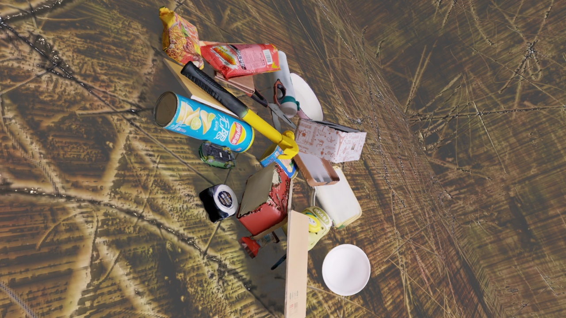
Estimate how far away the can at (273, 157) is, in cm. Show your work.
Edges: (265, 151), (294, 178)
Physical size parallel to the image plane ≈ 9.9 cm
Apparent size = √((294 − 265)² + (178 − 151)²) = 40 px
Focal length ≈ 410 px
Distance = focal length × physical size / apparent size = 410 × 9.9 / 40 = 101.5 cm
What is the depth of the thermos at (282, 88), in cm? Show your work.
Edges: (278, 50), (295, 115)
Physical size parallel to the image plane ≈ 19.9 cm
Apparent size = √((295 − 278)² + (115 − 50)²) = 67 px
Distance = focal length × physical size / apparent size = 410 × 19.9 / 67 = 121.8 cm
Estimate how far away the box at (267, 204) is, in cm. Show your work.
Edges: (263, 167), (263, 235)
Physical size parallel to the image plane ≈ 13.7 cm
Apparent size = 235 − 167 = 68 px
Distance = focal length × physical size / apparent size = 410 × 13.7 / 68 = 82.6 cm
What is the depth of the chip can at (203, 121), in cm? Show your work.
Edges: (156, 105), (252, 143)
Physical size parallel to the image plane ≈ 20.7 cm
Apparent size = √((252 − 156)² + (143 − 105)²) = 103 px
Distance = focal length × physical size / apparent size = 410 × 20.7 / 103 = 82.4 cm
